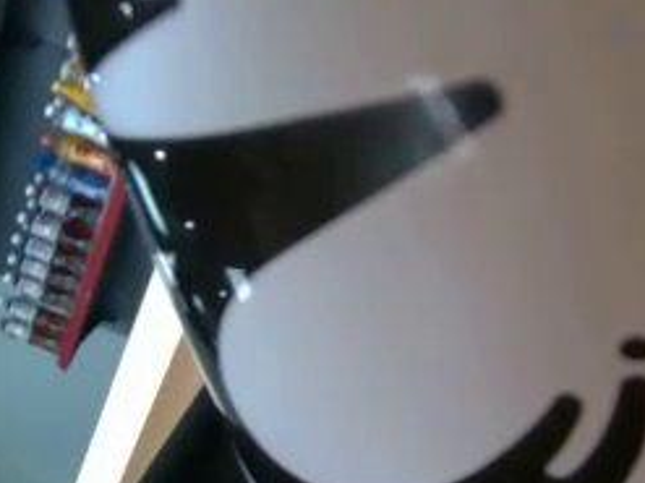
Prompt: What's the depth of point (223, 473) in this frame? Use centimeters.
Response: About 9.0cm.

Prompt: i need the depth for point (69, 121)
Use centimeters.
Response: About 216.8cm.

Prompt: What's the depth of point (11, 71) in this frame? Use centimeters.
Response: About 218.7cm.

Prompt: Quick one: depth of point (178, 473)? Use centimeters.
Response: About 9.1cm.

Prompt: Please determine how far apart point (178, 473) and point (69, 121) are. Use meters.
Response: About 2.170m.

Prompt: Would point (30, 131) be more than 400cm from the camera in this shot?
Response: No.

